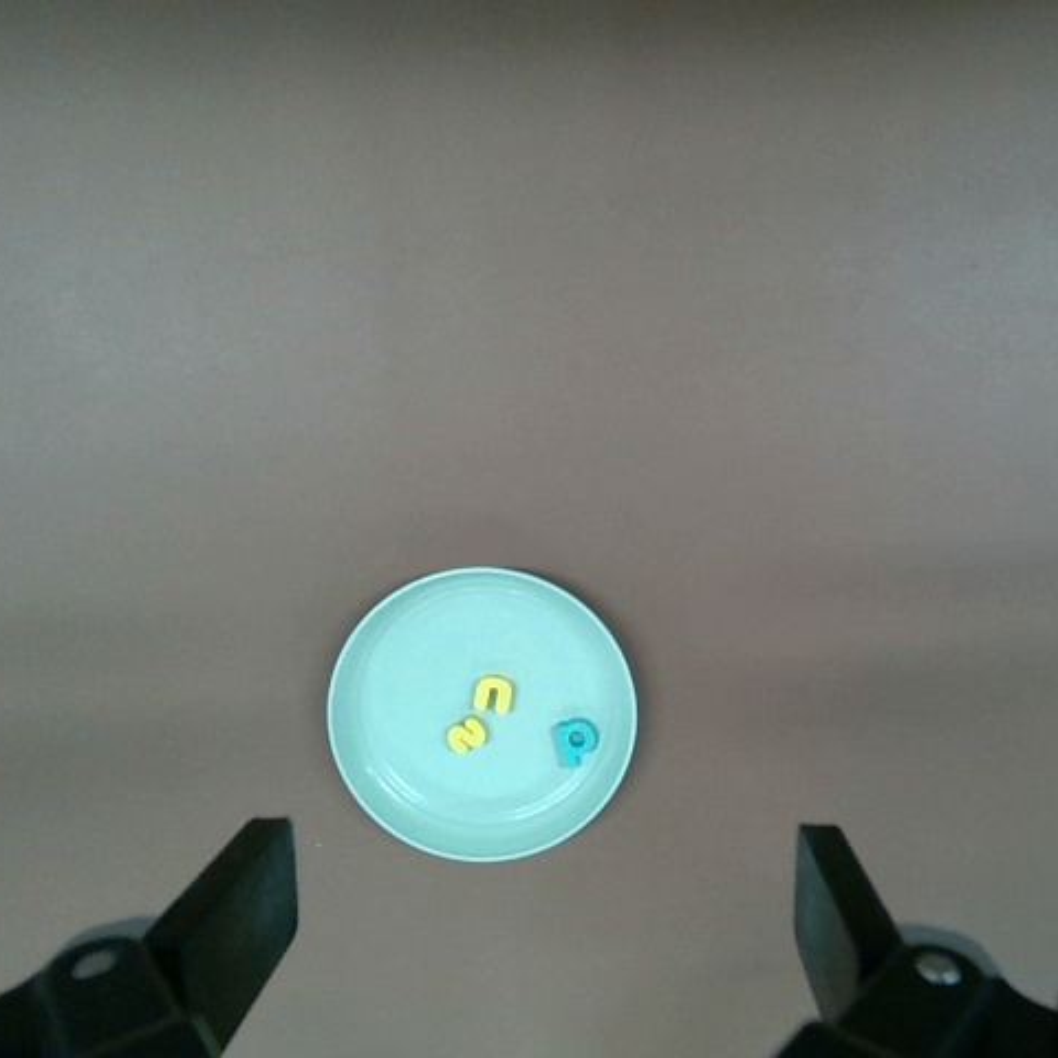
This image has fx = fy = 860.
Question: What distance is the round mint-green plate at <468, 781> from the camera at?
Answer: 57.2 cm

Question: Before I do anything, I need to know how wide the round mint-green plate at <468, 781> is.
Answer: 19.6 cm

